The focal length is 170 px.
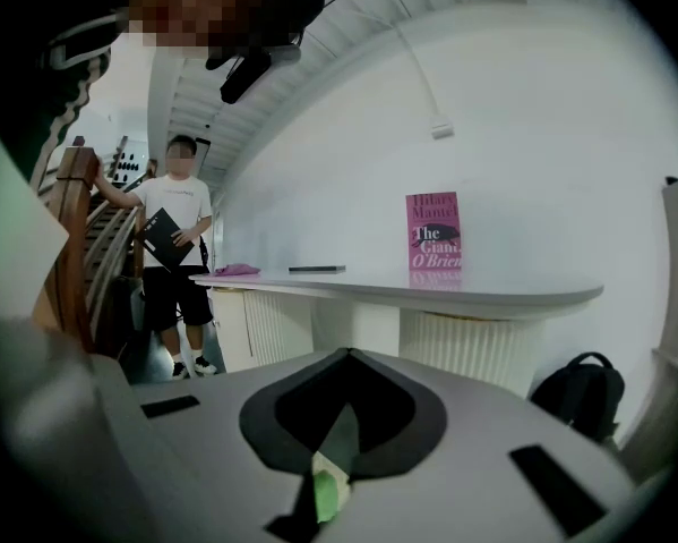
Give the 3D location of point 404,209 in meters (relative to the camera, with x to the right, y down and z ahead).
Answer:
(0.269, -0.257, 0.652)

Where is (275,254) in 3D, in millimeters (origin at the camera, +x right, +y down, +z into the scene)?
(-510, -135, 1338)

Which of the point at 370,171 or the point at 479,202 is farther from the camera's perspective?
the point at 370,171

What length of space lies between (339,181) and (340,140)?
281 millimetres

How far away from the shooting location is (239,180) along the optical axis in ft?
6.655

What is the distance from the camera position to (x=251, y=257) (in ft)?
5.531

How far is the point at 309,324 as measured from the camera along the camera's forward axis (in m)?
0.693

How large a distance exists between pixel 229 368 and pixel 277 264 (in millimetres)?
863

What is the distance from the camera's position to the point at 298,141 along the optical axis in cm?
112.7

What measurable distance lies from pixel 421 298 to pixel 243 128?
9.024ft

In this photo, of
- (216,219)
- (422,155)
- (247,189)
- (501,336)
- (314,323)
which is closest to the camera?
(501,336)

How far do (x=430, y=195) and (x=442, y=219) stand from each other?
0.084m

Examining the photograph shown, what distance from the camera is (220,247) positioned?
8.881ft

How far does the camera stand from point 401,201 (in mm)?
658

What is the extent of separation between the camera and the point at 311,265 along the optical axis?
104.1 centimetres

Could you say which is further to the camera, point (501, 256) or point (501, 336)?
point (501, 256)

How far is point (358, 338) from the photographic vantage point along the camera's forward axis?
2.761 feet

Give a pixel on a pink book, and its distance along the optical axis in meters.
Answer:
(434, 229), 0.468 meters
